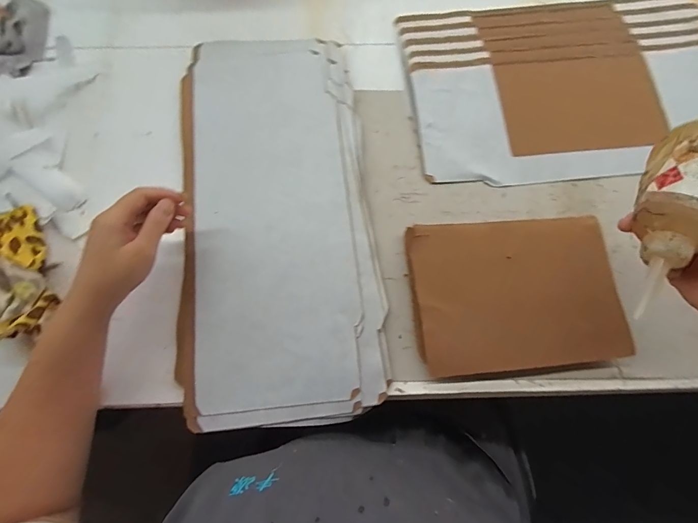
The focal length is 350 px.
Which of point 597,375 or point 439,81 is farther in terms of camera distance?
point 439,81

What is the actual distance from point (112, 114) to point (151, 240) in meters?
0.231

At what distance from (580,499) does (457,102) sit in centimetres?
56.1

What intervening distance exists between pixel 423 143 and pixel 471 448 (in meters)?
0.382

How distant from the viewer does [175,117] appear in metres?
0.444

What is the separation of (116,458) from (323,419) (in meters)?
0.387

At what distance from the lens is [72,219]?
0.407 m

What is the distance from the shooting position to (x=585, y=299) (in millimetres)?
370

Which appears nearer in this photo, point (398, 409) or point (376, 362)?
point (376, 362)

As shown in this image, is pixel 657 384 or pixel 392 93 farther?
pixel 392 93

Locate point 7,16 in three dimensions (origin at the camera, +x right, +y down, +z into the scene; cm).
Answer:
(-43.7, -31.4, 45.0)

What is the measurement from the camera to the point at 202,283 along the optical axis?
37.6 cm

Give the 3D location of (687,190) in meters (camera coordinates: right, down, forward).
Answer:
(0.249, -0.053, 0.259)

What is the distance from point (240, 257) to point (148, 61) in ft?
0.981

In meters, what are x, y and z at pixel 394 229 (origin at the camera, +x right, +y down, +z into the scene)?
(0.052, -0.038, 0.410)

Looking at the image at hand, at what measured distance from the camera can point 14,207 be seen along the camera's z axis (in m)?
0.392

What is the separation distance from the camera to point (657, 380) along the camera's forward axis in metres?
0.359

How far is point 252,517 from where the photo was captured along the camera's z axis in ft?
0.764

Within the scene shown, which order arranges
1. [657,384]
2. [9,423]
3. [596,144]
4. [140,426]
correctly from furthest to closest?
[140,426] → [596,144] → [657,384] → [9,423]

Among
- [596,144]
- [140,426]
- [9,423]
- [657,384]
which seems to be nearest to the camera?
[9,423]

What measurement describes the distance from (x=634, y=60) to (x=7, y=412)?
765 mm

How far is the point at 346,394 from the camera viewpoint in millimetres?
347

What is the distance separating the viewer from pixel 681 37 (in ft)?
1.536
